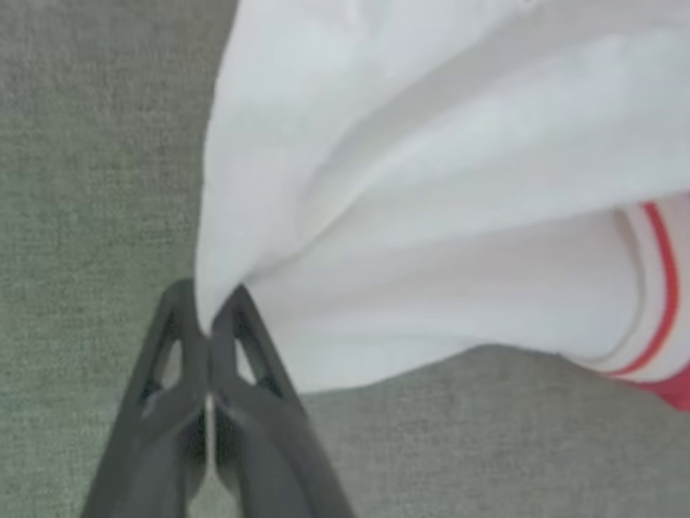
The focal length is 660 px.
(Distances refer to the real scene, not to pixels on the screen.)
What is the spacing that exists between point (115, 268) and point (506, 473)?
0.118 meters

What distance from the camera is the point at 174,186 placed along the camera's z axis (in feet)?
0.478

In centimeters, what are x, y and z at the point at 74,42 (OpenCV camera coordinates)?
(-5.9, -4.8, 13.4)

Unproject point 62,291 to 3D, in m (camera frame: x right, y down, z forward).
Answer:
(-0.062, 0.008, 0.138)

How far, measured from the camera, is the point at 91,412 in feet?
0.470

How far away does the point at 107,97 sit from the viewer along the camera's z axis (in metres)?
0.138

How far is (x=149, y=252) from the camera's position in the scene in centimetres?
14.5

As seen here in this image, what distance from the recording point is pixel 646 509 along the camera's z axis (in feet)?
0.705

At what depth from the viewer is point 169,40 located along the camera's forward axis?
142 millimetres

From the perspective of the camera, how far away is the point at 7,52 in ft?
0.423

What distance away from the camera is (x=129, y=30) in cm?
13.9

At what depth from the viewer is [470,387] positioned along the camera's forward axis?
7.23 inches

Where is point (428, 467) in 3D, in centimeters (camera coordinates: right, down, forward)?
(2.0, 5.3, 18.3)
